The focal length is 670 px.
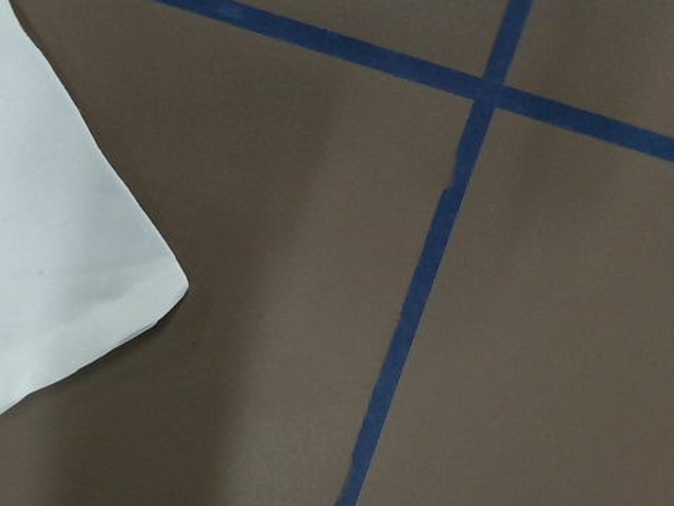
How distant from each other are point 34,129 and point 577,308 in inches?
10.37

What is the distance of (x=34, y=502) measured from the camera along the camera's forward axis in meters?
0.320

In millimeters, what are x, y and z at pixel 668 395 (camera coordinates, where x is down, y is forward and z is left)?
(66, 319, -153)

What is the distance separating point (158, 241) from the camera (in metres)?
0.308

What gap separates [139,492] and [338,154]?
191 mm

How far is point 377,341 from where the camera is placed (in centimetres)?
31.5

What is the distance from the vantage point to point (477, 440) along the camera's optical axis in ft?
1.049

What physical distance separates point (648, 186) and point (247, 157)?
180mm

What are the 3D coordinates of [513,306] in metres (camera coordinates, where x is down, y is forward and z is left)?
(0.025, 0.315, -0.081)

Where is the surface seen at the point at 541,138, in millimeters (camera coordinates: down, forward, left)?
(-51, 308, -90)

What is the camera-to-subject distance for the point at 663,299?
31.5 centimetres

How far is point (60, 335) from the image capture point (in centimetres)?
31.0

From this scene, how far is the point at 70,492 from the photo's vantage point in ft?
1.051

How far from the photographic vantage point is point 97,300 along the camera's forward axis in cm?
31.0

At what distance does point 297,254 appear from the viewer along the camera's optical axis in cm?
31.2

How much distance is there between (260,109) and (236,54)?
26mm

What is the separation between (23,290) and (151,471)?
0.107m

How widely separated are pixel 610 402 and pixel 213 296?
0.630 feet
